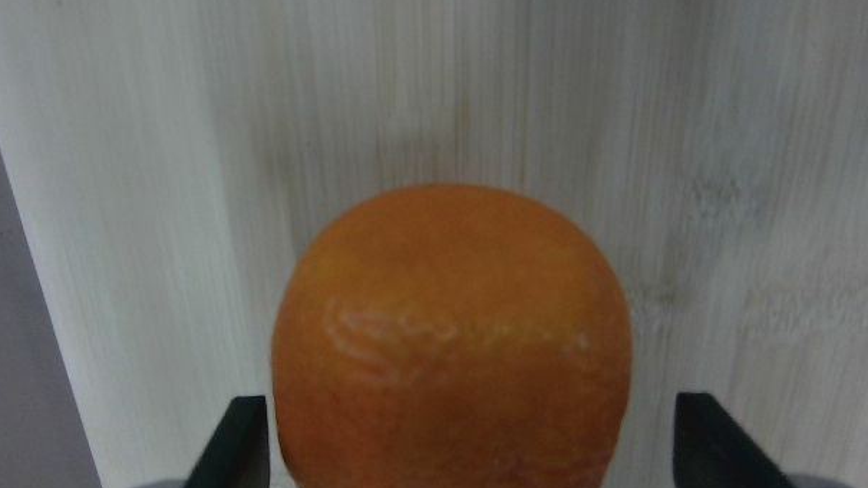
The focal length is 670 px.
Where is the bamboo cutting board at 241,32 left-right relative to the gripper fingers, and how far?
Maybe 5.1 centimetres to the left.

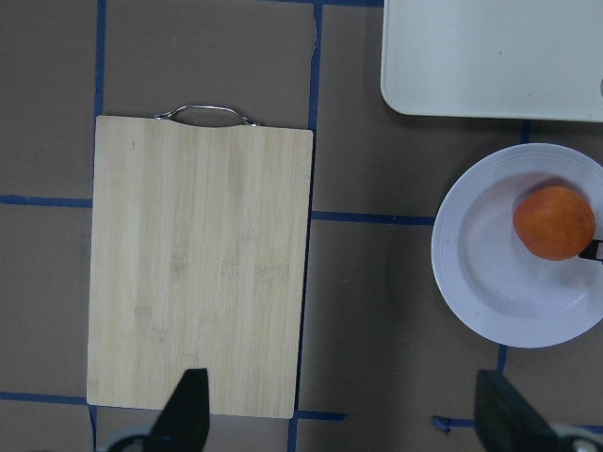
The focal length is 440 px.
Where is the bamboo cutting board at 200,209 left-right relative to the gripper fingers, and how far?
Maybe 13.3 centimetres to the left.

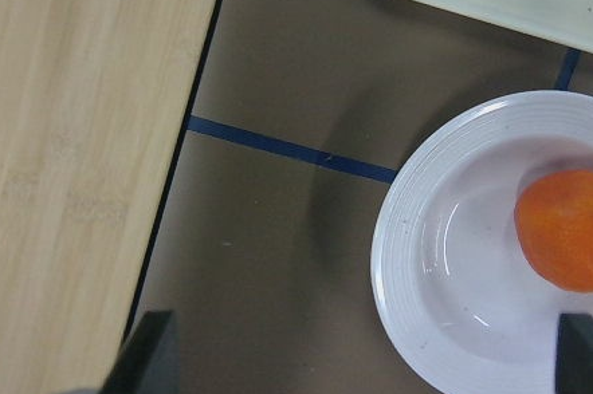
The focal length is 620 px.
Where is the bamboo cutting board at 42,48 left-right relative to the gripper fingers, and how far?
Maybe 17.9 centimetres to the left.

